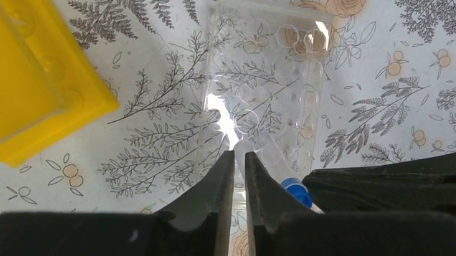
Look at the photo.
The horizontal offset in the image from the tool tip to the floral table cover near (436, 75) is 161 mm to the right.
